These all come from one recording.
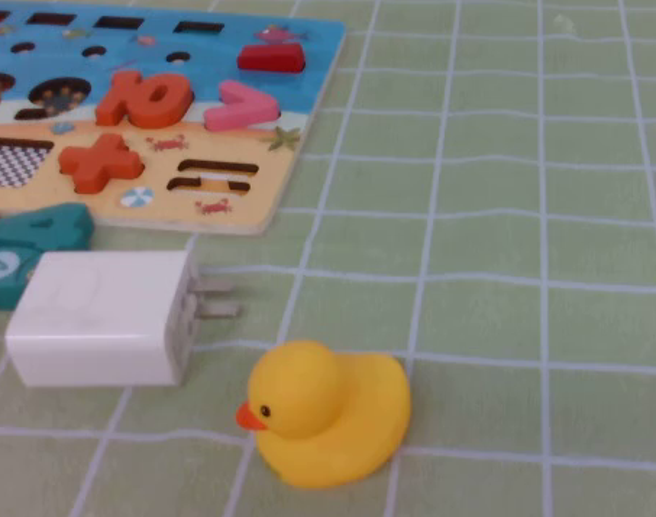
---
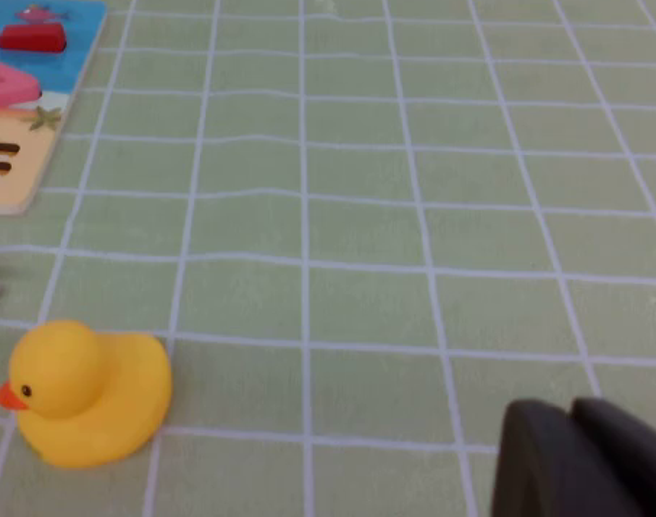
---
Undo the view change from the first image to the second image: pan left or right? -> left
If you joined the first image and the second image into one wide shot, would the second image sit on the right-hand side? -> yes
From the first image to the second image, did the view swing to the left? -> no
